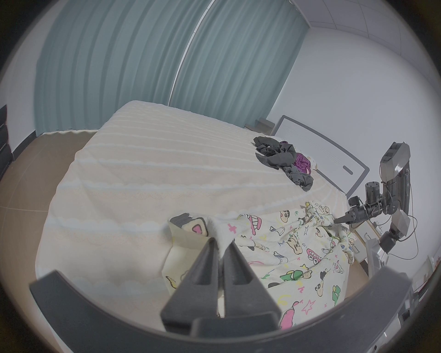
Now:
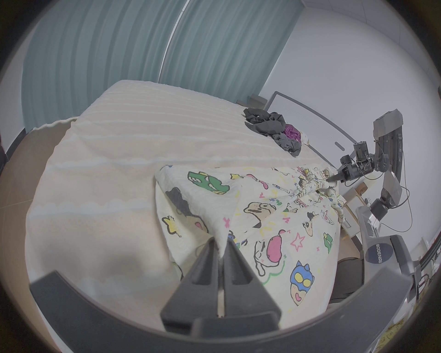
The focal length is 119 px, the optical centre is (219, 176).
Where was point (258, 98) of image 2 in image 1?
[266, 122]
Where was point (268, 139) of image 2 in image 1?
[280, 173]
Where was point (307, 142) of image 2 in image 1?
[316, 167]
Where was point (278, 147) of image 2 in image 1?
[289, 181]
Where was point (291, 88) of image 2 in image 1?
[298, 111]
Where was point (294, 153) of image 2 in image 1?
[306, 188]
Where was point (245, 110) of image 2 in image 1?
[255, 139]
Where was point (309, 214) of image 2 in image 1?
[321, 273]
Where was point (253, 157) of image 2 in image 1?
[268, 204]
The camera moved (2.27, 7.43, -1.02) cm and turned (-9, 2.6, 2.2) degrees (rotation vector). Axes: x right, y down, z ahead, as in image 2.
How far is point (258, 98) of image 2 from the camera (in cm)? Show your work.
In image 1: (266, 122)
Lens distortion: too large to triangulate
Estimated depth ~ 176.4 cm
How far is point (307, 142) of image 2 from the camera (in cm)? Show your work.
In image 1: (316, 167)
Lens distortion: too large to triangulate
Estimated depth ~ 129.1 cm
